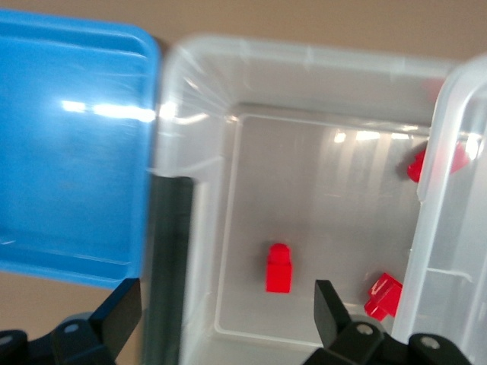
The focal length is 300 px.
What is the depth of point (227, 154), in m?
0.379
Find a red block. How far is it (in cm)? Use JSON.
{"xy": [279, 268], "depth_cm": 36.0}
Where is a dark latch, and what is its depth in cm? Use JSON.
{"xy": [169, 252], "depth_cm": 22.0}
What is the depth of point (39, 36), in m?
0.363
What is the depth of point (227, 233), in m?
0.396
